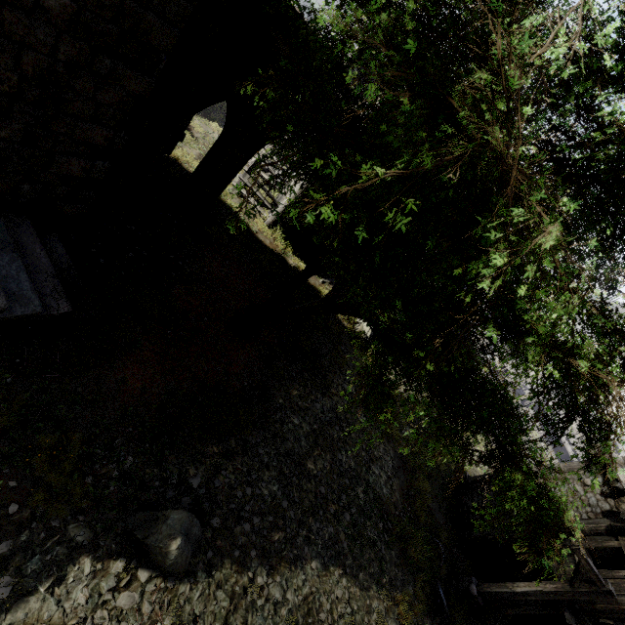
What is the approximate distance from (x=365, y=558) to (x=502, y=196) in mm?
9641

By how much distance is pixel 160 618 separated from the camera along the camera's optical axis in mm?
4836

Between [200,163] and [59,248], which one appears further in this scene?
[200,163]

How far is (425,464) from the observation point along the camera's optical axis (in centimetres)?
1320

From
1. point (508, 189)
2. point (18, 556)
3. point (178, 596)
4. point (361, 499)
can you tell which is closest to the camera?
point (508, 189)

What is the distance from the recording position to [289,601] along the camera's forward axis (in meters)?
6.37

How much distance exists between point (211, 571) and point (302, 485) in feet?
9.84

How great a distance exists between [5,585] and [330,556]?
6.22 m

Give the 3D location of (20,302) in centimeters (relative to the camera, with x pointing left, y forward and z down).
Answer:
(494, 530, -17)

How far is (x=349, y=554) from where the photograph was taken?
811cm

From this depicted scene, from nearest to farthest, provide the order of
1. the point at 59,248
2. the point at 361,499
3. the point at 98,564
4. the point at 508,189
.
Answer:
the point at 508,189, the point at 98,564, the point at 59,248, the point at 361,499

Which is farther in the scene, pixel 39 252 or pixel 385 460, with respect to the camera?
pixel 385 460

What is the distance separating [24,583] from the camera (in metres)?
4.14

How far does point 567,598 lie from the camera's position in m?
8.74

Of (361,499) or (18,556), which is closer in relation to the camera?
(18,556)

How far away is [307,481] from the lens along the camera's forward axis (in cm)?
842

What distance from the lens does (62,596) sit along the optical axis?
14.1 feet

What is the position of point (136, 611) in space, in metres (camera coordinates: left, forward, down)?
(2.66, 4.71, 4.52)

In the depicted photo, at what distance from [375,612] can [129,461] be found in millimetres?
7023

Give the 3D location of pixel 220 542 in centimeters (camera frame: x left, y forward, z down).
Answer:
(179, 606, 446)

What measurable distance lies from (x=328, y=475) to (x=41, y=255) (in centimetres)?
882

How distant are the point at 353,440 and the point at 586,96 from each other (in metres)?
10.3

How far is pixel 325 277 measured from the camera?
1675 cm
